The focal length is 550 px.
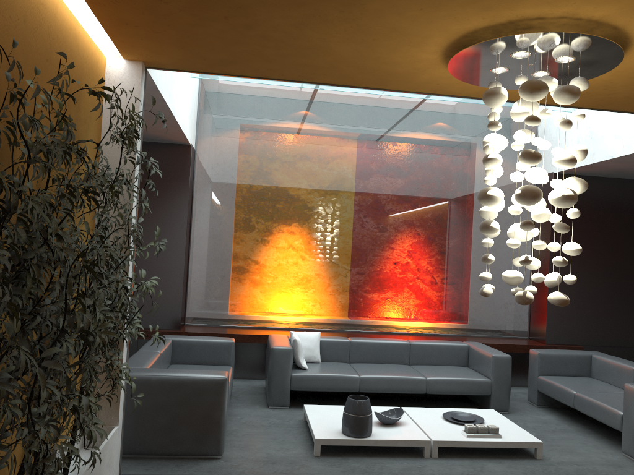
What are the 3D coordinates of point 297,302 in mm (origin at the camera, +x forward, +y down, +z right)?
(7708, 908, -274)

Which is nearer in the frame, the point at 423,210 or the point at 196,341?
the point at 196,341

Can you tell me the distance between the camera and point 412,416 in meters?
5.37

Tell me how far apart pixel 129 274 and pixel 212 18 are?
1.87 metres

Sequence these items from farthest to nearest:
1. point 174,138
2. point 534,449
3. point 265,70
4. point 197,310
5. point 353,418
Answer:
1. point 197,310
2. point 174,138
3. point 534,449
4. point 353,418
5. point 265,70

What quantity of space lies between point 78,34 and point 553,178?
6.48 m

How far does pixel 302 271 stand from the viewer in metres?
7.72

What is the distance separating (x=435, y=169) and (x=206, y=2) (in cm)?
557

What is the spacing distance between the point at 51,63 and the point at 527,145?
6.96m

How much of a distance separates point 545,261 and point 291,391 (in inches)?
158

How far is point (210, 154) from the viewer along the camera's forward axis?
24.9ft

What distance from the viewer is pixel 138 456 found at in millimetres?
4340

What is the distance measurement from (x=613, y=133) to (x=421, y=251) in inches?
112

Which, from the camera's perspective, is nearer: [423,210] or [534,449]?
[534,449]

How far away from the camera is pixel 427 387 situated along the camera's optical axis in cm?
609

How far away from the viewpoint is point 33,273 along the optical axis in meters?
1.92

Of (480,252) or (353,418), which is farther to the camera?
(480,252)

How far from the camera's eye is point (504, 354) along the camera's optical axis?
6265 millimetres

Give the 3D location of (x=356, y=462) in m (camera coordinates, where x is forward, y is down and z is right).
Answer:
(4.49, 1.84, 0.32)

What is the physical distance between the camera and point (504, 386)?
6.19 m

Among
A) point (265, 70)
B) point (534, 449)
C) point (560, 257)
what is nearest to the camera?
point (560, 257)

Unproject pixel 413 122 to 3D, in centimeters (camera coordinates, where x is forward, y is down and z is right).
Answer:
(796, -168, 140)

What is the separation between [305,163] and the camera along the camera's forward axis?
7.76 metres
